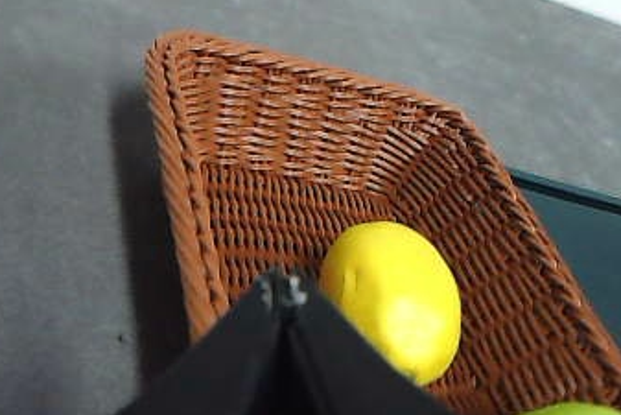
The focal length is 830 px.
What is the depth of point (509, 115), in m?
0.639
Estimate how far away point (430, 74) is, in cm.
63.2
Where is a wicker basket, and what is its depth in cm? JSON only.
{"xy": [282, 150], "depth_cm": 43.5}
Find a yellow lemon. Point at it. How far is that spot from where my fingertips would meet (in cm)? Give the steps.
Where the fingertips would meet: pixel (289, 329), depth ~ 12.3 cm
Yellow lemon: pixel (386, 275), depth ~ 32.5 cm
Forward = object depth - fingertip depth = 32.5 - 12.3 = 20.2 cm
Right of the fingertips ~ 3.9 cm
Down from the fingertips ~ 2.8 cm
Straight-line distance = sqrt(forward**2 + right**2 + down**2) = sqrt(20.2**2 + 3.9**2 + 2.8**2) = 20.8 cm
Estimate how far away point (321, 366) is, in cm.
9.7
